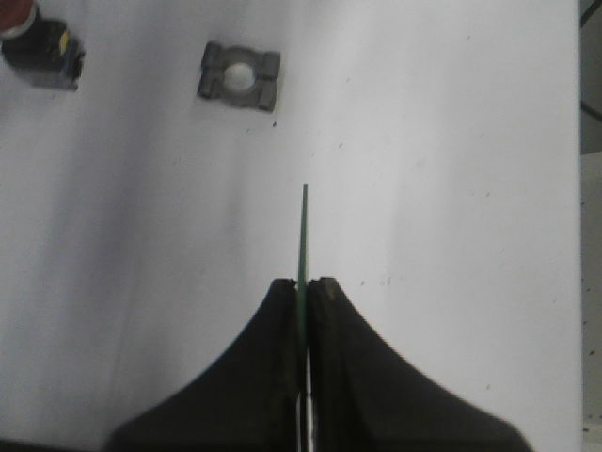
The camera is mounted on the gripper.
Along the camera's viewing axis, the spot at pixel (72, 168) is 31.2 cm out.
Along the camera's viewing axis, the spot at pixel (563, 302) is 29.7 cm out.
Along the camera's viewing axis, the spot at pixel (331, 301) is 10.8 cm out.
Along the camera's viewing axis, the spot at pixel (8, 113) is 31.9 cm out.
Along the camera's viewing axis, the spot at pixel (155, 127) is 32.0 cm out.
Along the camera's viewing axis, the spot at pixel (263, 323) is 9.9 cm out.
